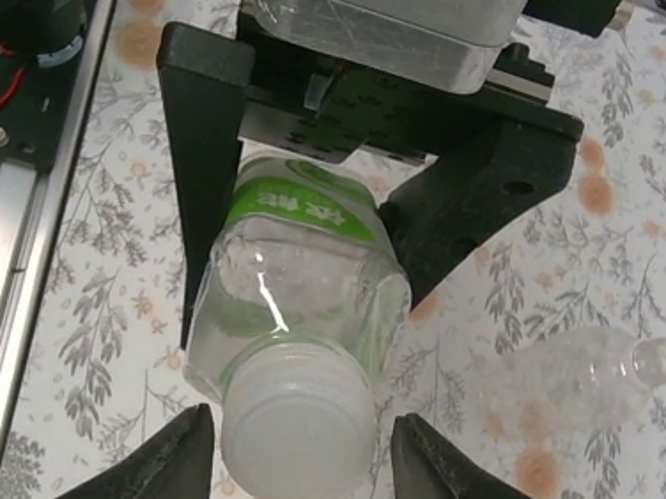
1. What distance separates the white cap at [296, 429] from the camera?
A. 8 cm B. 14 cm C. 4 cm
B
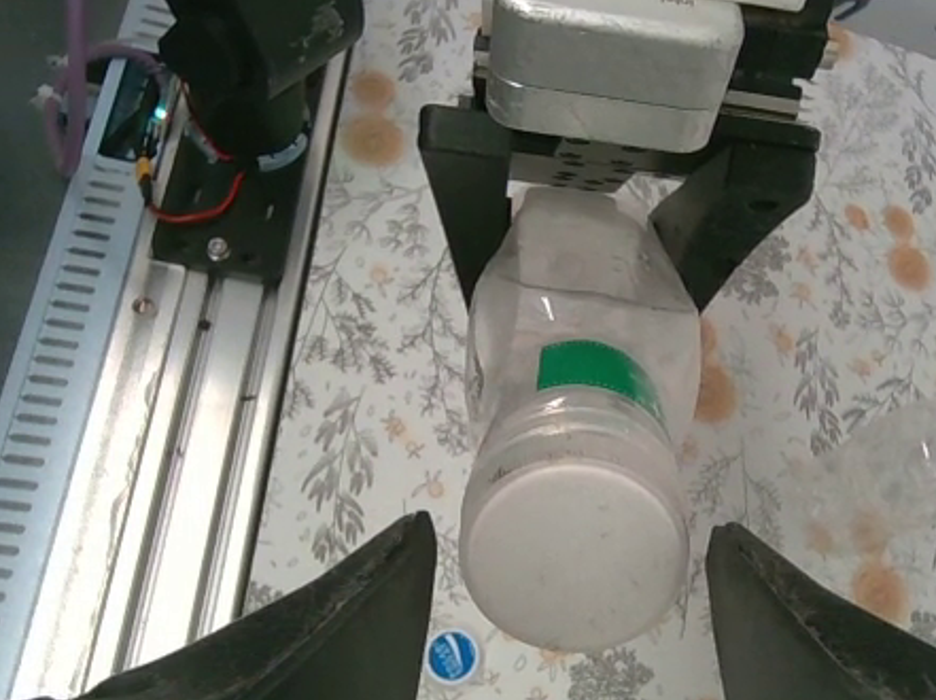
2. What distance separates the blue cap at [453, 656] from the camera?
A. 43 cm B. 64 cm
A
